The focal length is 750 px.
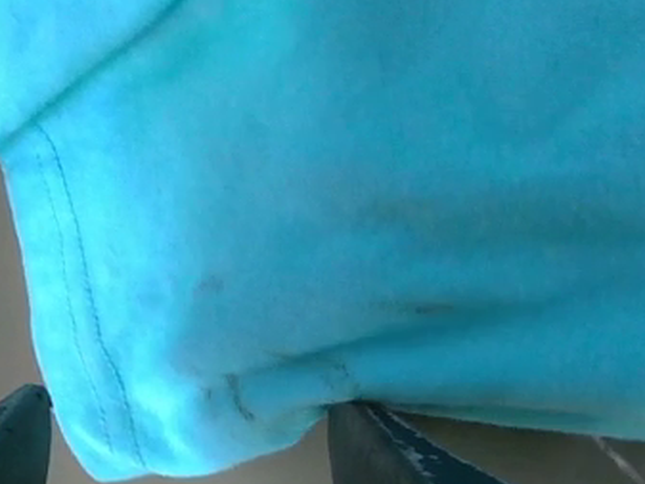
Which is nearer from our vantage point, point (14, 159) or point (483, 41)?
point (483, 41)

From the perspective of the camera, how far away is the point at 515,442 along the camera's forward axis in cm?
13.3

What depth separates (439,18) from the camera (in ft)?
0.386

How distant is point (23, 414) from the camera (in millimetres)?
115

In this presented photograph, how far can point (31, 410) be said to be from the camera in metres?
0.119

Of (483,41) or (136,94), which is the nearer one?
(483,41)

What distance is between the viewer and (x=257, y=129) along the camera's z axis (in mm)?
140

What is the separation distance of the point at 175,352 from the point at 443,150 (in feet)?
0.252

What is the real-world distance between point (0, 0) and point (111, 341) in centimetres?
7.8

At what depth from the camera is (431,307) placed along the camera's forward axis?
0.129 meters

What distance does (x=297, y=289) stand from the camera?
143 mm

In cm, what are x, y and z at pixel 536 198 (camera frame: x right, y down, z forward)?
(3.1, -0.6, 11.6)

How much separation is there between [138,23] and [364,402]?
81 millimetres

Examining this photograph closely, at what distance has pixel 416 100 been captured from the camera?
4.82 inches

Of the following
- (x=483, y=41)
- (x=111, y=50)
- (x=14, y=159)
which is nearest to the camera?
(x=483, y=41)

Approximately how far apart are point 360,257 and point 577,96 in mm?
43

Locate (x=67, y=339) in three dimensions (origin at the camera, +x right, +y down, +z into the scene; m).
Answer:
(-0.062, 0.024, 0.175)

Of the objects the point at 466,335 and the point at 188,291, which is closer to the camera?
the point at 466,335

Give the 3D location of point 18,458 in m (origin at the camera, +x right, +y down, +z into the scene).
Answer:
(-0.047, 0.034, 0.109)

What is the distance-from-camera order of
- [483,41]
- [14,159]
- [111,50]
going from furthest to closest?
[14,159] → [111,50] → [483,41]

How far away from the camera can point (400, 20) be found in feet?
0.397

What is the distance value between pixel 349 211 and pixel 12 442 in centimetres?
6.8

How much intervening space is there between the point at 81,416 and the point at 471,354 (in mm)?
98
